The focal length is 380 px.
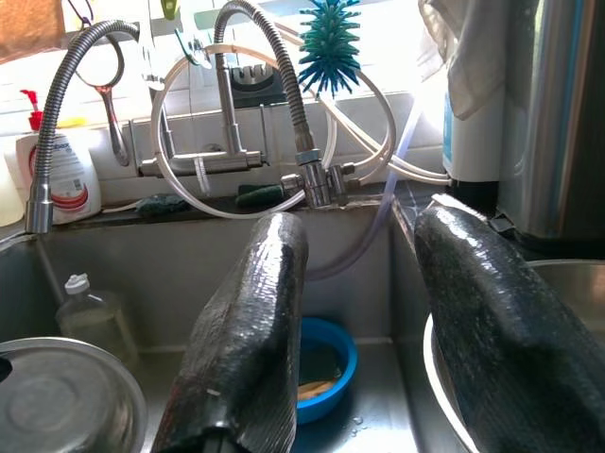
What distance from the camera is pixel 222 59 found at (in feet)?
1.551

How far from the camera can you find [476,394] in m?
0.064

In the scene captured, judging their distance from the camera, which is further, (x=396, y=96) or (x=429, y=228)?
(x=396, y=96)

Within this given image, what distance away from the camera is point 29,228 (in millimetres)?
368

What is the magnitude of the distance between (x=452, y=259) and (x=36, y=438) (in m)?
0.341

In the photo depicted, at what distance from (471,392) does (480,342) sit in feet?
0.038

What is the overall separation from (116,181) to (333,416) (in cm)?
46.9

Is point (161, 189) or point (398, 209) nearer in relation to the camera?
point (398, 209)

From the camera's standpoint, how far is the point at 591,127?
0.265m

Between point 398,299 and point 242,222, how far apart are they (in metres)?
0.231

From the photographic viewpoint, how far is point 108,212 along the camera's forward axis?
0.570 meters

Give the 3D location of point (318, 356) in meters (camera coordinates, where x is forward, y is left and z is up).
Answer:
(0.506, -0.022, -0.185)

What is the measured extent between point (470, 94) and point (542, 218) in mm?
140

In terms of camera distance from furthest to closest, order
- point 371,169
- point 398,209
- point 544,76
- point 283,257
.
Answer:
point 371,169, point 398,209, point 544,76, point 283,257

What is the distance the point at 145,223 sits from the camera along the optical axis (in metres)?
0.529

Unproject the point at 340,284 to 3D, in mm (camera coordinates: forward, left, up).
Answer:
(535, -56, -92)

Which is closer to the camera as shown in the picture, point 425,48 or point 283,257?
point 283,257

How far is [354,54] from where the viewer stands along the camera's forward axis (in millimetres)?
324

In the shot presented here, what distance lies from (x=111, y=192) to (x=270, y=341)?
61.8cm

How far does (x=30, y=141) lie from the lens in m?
0.513

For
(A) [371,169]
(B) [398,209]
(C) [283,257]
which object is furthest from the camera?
(A) [371,169]

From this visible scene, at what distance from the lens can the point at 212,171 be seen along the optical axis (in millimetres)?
509

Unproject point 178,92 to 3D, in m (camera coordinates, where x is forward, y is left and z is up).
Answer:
(0.534, 0.180, 0.187)
